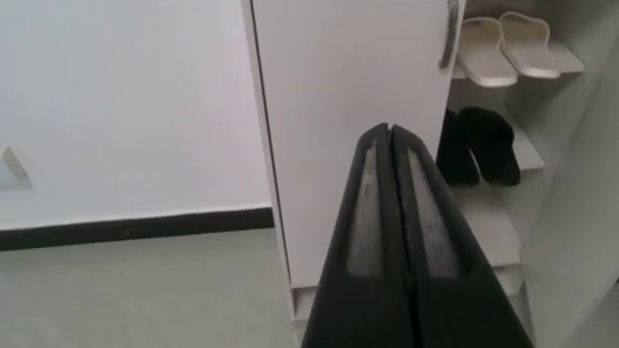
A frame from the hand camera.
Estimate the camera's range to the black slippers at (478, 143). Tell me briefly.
Close to 875 mm.
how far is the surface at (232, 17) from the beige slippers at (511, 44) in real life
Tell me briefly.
Best guess: 491 mm.
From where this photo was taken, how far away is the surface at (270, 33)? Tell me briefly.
About 533 mm from the camera.
